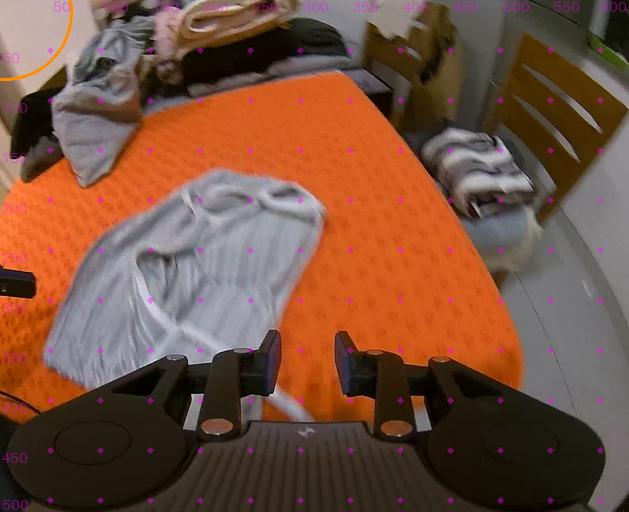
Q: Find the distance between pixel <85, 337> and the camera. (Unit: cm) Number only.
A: 23.5
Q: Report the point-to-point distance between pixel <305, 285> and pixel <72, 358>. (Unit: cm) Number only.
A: 25.1
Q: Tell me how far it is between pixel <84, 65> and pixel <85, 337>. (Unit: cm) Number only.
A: 45.8
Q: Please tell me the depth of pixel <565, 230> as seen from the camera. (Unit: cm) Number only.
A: 127.4
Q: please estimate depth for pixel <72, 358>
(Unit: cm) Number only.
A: 22.2
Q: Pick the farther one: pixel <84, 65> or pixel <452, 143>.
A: pixel <452, 143>
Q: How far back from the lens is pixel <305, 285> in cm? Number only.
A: 26.5
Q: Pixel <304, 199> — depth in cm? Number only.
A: 30.4
